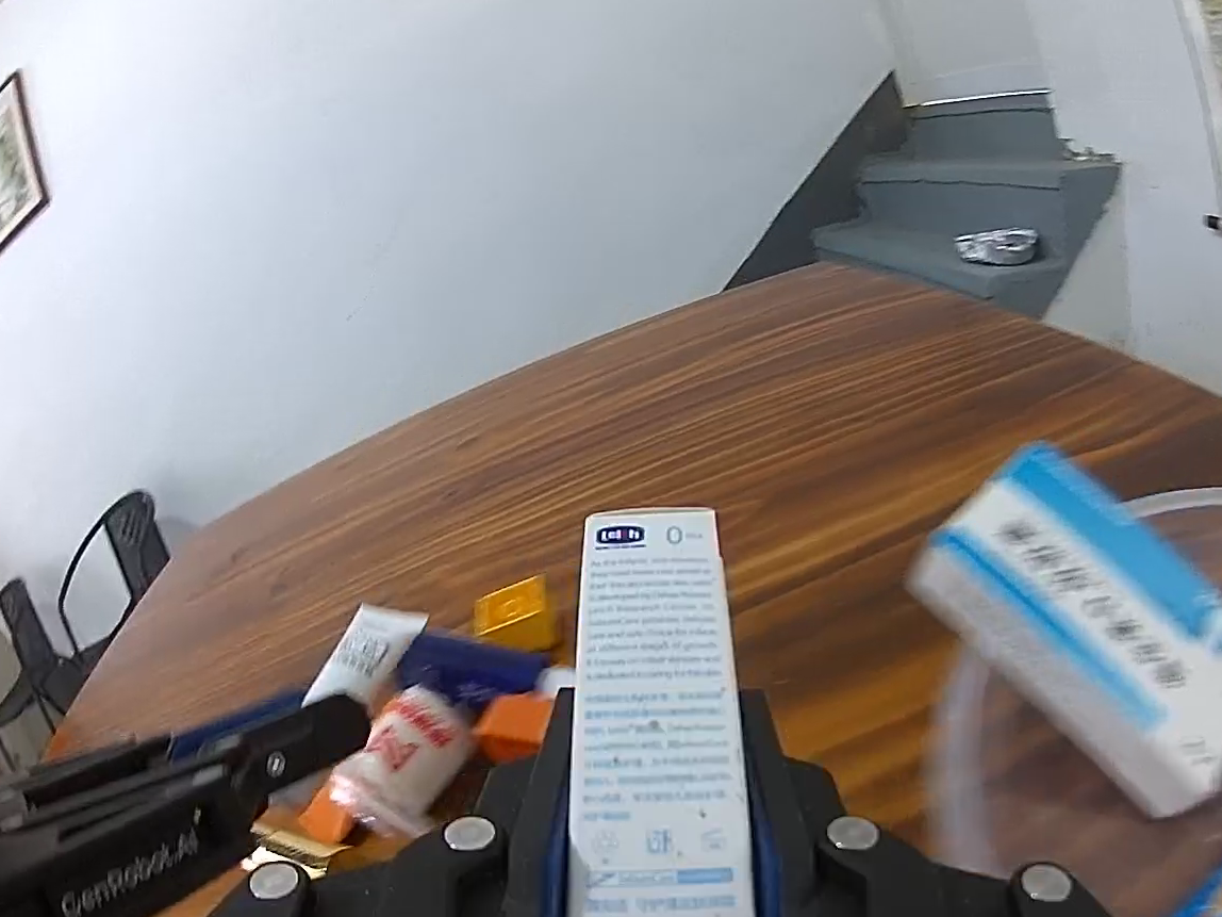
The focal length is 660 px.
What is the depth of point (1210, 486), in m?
0.231
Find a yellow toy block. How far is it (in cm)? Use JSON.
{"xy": [518, 616], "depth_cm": 29.7}
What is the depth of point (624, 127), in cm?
158.7
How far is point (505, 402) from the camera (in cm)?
67.8
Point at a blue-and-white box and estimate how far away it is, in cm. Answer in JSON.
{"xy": [1074, 602], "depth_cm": 15.1}
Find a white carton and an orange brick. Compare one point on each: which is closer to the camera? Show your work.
White carton: at (660, 837), depth ≈ 8.0 cm
Orange brick: at (512, 726), depth ≈ 22.0 cm
Compare the depths: 8.0 < 22.0
Closer: white carton
